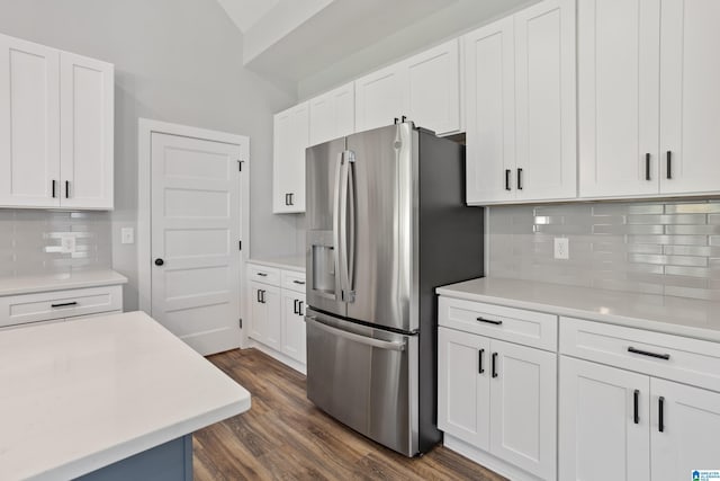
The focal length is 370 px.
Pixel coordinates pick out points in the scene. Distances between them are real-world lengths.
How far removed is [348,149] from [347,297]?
2.89ft

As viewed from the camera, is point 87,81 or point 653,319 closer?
point 653,319

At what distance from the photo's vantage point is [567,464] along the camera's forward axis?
1.63 m

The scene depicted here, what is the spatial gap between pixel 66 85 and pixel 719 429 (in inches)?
147

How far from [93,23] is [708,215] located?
418cm

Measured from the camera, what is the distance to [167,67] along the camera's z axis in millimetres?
3264

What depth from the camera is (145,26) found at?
3.13 m

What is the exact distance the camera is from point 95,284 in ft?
7.77

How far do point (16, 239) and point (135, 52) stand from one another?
5.60ft

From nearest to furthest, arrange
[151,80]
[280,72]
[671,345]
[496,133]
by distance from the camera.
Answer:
[671,345]
[496,133]
[151,80]
[280,72]

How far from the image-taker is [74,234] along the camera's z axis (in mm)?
2801

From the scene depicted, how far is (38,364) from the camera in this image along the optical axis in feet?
3.22

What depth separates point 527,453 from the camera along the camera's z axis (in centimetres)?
175

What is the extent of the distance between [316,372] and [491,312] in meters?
1.23

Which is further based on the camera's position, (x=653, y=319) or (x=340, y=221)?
(x=340, y=221)

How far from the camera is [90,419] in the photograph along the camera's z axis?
2.34ft

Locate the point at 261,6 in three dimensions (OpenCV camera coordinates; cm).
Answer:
(-91, -216, 344)

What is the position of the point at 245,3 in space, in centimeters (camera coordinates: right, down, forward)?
(-107, -221, 349)

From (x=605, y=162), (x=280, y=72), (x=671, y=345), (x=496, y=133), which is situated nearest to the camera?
(x=671, y=345)

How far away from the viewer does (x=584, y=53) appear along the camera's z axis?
183cm

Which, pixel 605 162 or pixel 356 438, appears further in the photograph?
pixel 356 438

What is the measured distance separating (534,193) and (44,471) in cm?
213

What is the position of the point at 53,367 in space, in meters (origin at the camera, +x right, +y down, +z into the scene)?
(-0.79, 0.33, 0.96)
